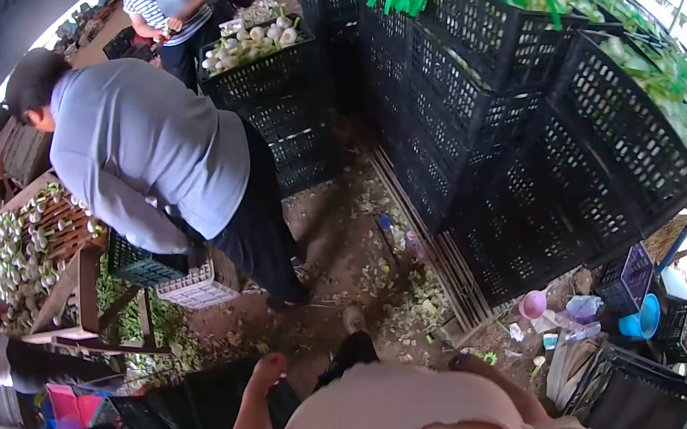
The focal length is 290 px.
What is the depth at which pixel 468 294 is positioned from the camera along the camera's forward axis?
4.193ft

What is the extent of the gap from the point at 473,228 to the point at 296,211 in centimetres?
100.4

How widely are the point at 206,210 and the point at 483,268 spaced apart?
1.217 m

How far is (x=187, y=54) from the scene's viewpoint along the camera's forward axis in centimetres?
143.3

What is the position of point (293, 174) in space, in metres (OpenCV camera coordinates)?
(-0.275, -0.222, 1.567)

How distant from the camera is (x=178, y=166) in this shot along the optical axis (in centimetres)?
50.6

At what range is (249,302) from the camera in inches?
57.78

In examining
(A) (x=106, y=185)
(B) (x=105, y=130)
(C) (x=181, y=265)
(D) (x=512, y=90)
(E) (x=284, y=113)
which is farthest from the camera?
(E) (x=284, y=113)

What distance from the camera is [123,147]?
40.8 centimetres

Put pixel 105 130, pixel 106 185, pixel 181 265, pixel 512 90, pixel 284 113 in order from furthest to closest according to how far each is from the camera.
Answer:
pixel 284 113 → pixel 181 265 → pixel 512 90 → pixel 106 185 → pixel 105 130

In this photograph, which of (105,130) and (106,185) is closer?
(105,130)

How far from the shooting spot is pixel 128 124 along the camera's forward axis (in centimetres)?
39.8

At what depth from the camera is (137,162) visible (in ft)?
1.459

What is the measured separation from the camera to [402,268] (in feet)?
4.859

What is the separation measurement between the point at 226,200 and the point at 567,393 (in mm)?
1792

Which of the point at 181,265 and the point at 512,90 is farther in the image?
the point at 181,265

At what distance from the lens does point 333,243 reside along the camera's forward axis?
63.90 inches

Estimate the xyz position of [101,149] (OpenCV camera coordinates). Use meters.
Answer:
(-0.438, -0.118, 0.370)

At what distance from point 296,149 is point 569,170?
120.2cm

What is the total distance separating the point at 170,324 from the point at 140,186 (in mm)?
1400

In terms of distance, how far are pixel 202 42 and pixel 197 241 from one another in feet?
3.832

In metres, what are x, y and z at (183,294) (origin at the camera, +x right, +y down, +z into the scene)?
(-0.802, 0.400, 1.241)

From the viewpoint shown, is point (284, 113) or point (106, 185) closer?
point (106, 185)
